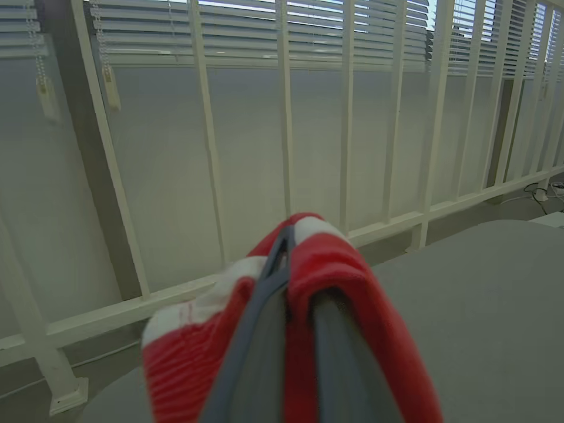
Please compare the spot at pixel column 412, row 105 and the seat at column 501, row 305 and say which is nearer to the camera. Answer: seat at column 501, row 305
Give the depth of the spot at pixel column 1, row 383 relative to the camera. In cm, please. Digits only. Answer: 58.6
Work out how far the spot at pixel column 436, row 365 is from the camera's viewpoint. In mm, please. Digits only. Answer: 307
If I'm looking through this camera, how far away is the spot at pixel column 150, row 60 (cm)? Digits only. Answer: 60.4
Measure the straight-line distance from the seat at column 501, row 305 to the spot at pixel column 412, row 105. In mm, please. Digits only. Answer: 796
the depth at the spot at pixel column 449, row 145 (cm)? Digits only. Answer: 118.8
